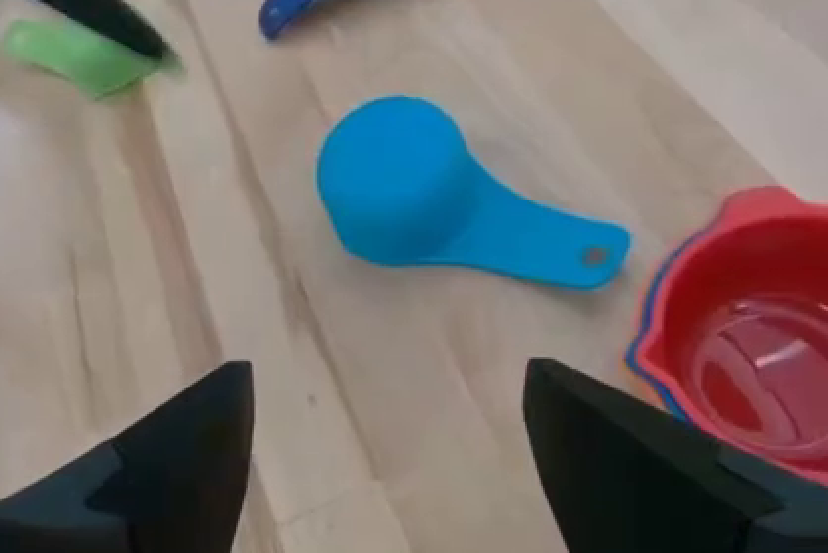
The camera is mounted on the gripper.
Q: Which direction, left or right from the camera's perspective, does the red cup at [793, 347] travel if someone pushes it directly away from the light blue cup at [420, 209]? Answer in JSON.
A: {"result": "right"}
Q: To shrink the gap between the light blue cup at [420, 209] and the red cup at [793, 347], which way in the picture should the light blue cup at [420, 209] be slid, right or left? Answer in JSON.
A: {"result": "right"}
